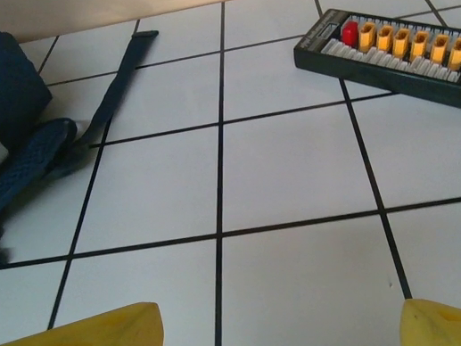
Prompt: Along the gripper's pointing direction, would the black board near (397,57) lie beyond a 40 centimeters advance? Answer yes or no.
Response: No

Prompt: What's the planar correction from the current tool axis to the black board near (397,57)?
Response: 9.3 centimeters to the right, 4.4 centimeters up

